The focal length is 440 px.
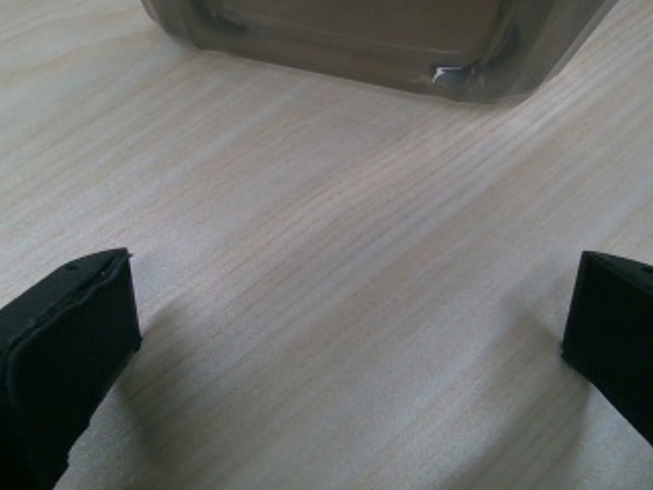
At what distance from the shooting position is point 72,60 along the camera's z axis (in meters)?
0.134

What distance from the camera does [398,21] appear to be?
0.145m

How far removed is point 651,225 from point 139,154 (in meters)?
0.138

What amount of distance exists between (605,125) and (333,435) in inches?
4.55

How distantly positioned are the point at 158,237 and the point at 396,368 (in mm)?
66

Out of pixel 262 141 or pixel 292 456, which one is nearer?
pixel 292 456

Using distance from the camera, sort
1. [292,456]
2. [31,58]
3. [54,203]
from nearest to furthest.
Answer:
[292,456] → [54,203] → [31,58]

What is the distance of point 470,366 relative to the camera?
0.101m

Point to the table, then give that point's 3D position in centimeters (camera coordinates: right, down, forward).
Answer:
[307,268], at (-0.5, 0.6, 10.8)

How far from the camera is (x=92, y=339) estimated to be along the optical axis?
7.1cm

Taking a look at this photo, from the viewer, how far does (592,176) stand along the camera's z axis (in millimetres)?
123

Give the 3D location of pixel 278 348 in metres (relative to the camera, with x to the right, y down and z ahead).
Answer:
(-0.011, 0.023, 0.100)

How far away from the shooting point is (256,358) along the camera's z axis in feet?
0.324

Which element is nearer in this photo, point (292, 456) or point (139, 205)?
point (292, 456)

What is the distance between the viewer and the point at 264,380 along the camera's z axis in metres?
0.097

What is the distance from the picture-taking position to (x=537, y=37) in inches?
5.65

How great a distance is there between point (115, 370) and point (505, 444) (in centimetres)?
8.0

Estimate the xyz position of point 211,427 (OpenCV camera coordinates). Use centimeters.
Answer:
(-2.5, 3.9, 9.3)
